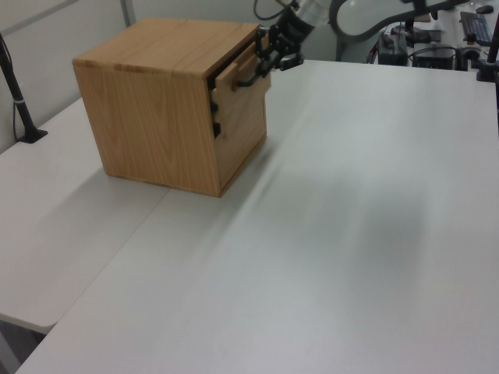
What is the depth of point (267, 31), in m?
1.063
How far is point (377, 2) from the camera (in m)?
0.844
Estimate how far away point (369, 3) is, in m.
0.847
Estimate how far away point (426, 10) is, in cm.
83.4
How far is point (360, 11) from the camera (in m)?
0.853
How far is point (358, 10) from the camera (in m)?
0.853
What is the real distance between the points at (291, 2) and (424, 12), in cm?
27.8
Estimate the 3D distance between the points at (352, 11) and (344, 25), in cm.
2.9
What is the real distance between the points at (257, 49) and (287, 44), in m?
0.070
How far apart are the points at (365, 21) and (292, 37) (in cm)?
20.4
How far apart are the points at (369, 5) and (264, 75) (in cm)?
34.1
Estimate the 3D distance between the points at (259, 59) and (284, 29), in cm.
11.3
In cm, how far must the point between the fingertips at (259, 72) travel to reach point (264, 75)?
1.9
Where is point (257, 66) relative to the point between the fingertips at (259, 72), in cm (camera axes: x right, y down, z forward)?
-0.4, -1.0, -2.0
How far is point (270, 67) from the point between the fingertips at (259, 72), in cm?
3.8
